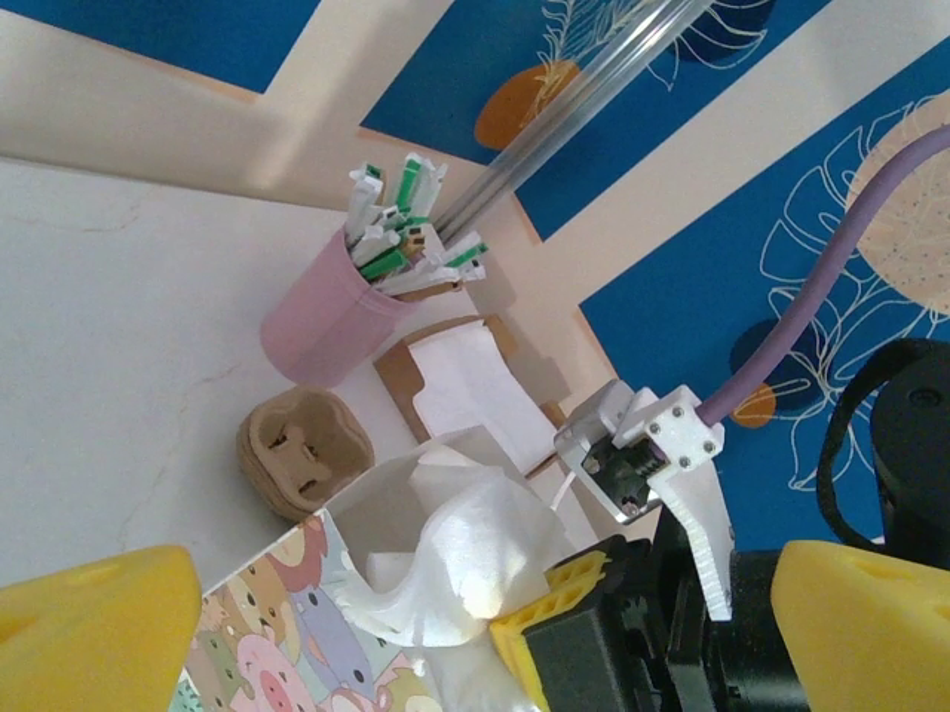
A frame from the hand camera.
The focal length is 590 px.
Fingertips to the napkin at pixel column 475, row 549, what's the distance? (Unit: m) 0.148
